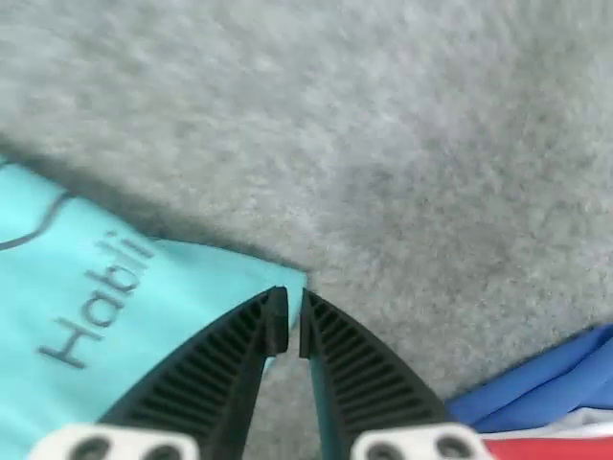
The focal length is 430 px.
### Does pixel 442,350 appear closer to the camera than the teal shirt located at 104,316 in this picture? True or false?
false

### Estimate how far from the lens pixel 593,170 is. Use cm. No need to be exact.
roughly 20 cm

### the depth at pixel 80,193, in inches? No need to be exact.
roughly 7 in

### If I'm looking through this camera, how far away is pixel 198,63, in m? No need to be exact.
roughly 0.17 m

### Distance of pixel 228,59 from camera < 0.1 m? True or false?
false

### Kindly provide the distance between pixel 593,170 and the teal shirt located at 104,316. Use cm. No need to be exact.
roughly 22 cm

